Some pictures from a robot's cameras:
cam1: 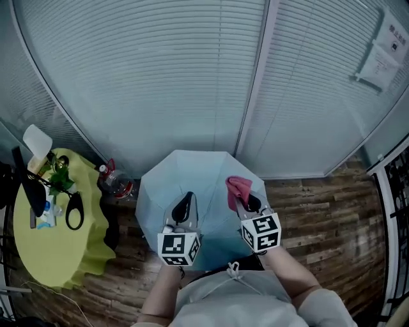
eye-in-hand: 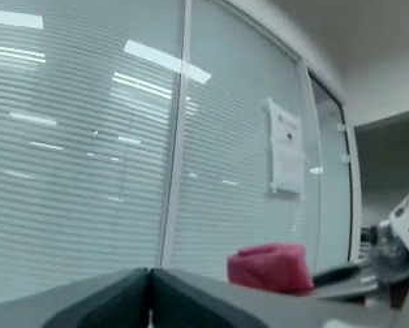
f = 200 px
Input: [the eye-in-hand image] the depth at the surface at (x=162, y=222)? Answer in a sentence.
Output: The surface at (x=162, y=222) lies at roughly 26 inches from the camera.
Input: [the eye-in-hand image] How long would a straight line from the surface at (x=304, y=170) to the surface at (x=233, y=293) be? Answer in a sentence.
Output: The vector from the surface at (x=304, y=170) to the surface at (x=233, y=293) has a length of 56 inches.
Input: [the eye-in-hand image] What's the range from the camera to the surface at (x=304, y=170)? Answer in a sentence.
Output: Along the camera's viewing axis, the surface at (x=304, y=170) is 53 inches out.
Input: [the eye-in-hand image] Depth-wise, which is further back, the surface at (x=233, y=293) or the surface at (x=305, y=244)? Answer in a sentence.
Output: Between the surface at (x=233, y=293) and the surface at (x=305, y=244), the more distant from the lens is the surface at (x=305, y=244).
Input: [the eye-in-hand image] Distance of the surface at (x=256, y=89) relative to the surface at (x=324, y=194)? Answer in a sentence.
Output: Measured in 3D, the distance from the surface at (x=324, y=194) to the surface at (x=256, y=89) is 39 inches.
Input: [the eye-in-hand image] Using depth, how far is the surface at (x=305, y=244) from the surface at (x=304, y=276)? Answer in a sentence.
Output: Taking depth into account, the surface at (x=305, y=244) and the surface at (x=304, y=276) are 52 inches apart.
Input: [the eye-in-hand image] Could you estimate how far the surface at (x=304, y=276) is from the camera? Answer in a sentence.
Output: The surface at (x=304, y=276) sits 7 inches from the camera.
